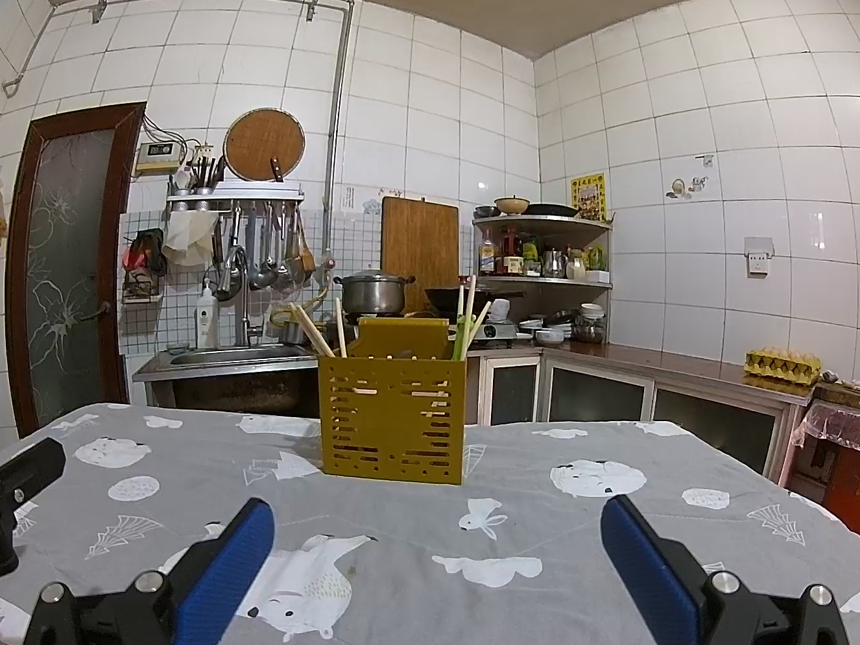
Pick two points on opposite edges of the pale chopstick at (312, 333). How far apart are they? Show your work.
Real size ≈ 6.3 cm
Edge pixels: (293, 304), (327, 356)
Size in the image = √((327 - 293)² + (356 - 304)²) = 62 px
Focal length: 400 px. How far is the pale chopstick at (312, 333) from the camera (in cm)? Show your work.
Distance = focal length × real size / size in the image = 400 × 6.3 / 62 = 40.6 cm
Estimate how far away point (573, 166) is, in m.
2.03
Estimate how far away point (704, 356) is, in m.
1.53
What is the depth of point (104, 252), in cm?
117.5
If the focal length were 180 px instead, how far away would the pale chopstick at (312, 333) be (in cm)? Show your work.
Distance = focal length × real size / size in the image = 180 × 6.3 / 62 = 18.3 cm
